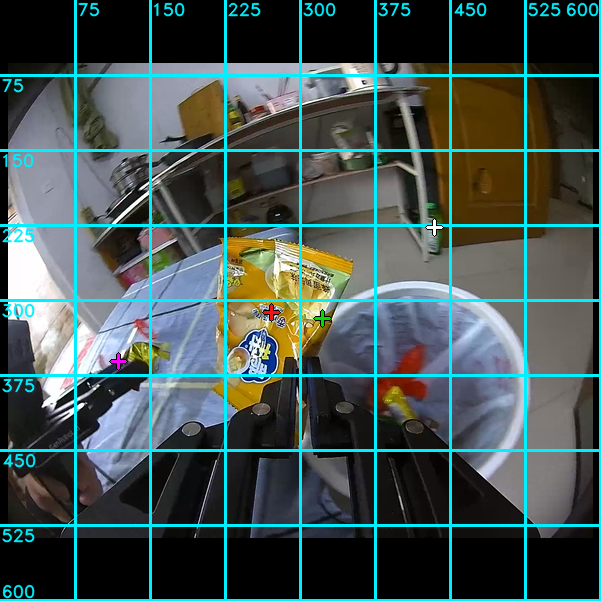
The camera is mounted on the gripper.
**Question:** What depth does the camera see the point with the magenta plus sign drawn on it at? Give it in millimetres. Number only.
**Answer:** 159

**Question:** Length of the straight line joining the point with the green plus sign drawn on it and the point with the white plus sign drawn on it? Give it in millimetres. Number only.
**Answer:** 917

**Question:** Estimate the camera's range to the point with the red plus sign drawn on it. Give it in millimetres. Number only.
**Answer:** 143

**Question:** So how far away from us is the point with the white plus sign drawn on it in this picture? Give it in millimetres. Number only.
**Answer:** 772

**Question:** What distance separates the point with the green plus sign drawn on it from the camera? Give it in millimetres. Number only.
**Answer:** 123

